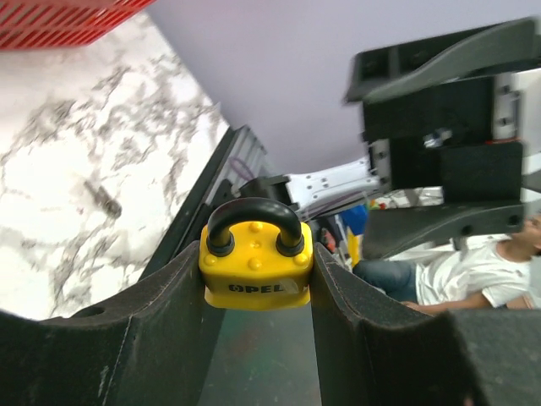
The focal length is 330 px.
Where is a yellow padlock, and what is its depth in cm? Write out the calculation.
Pixel: (256, 249)
Edge pixels: (199, 254), (312, 254)
Size in the image = 312 − 199 = 113 px
Actual size ≈ 4.3 cm
Depth = focal length × actual size / size in the image = 330 × 4.3 / 113 = 12.6 cm
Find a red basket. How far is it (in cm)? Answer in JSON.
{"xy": [32, 24], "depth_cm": 33.7}
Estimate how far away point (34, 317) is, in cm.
31.4
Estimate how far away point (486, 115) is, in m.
0.22
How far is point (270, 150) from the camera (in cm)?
83.3
